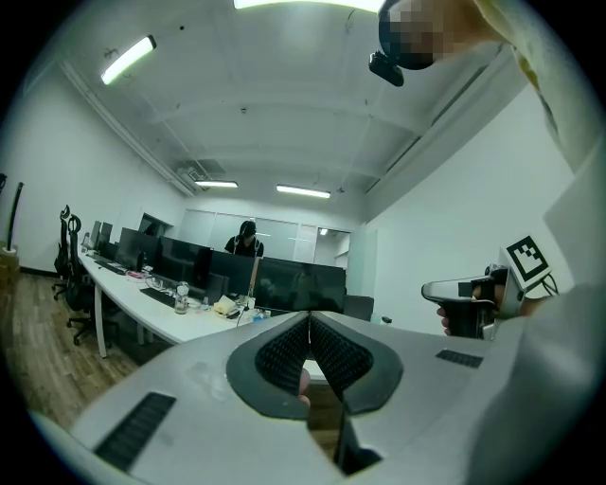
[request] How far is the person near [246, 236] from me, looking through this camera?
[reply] 62in.
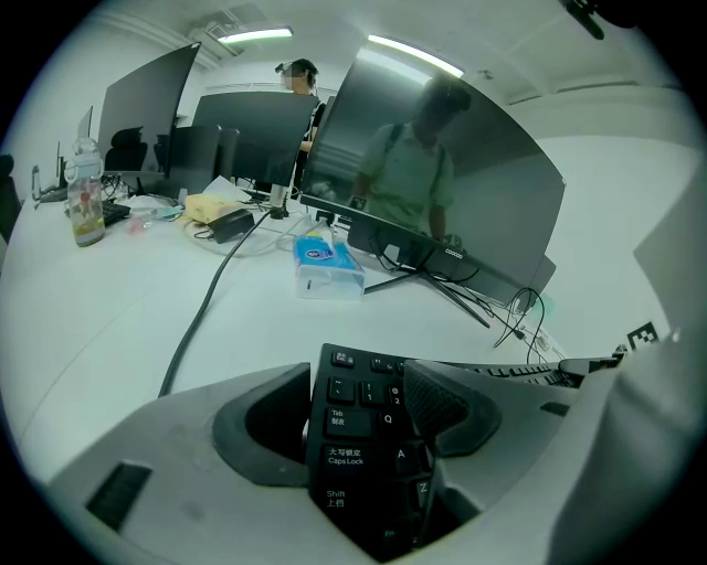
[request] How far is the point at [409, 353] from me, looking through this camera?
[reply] 8in.
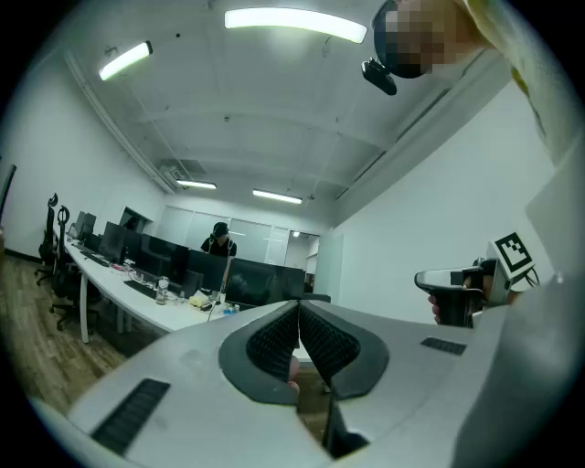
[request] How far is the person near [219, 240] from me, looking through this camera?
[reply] 68in.
